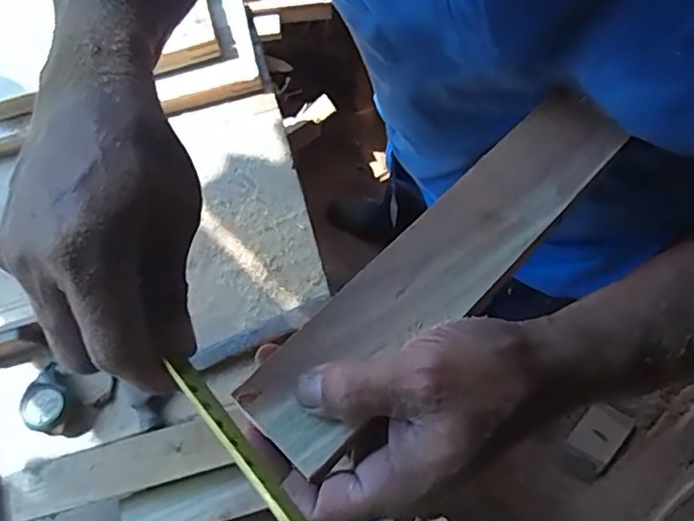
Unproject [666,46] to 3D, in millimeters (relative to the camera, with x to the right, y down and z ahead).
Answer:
(132, -88, 230)

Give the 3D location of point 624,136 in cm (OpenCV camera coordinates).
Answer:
(15.4, -6.9, 31.1)

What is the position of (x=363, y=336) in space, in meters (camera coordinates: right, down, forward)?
(0.008, 0.035, 0.257)

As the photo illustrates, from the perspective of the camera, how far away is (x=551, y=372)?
228mm

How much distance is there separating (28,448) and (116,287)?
2.029 ft

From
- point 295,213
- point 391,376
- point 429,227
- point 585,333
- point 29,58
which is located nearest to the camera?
point 391,376

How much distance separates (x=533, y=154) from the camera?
30.6 cm

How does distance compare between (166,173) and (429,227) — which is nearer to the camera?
(166,173)

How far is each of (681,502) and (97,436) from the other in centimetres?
115.1

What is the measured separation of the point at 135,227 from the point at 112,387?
1.829 ft

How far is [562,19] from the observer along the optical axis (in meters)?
0.245

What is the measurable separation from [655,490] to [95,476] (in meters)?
1.115

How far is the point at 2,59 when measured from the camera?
49.22 inches

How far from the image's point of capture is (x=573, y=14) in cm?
24.0

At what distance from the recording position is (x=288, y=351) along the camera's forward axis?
0.255m

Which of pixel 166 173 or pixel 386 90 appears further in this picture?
pixel 386 90

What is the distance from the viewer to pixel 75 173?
8.21 inches

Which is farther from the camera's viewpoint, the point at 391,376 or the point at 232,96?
the point at 232,96

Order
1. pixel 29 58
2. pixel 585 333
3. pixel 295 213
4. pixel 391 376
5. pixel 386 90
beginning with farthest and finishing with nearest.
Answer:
1. pixel 29 58
2. pixel 295 213
3. pixel 386 90
4. pixel 585 333
5. pixel 391 376

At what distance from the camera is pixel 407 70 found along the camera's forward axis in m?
0.339

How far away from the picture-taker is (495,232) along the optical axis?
282 millimetres

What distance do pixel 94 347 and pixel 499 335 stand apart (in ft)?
0.517

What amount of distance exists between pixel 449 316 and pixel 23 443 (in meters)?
0.659
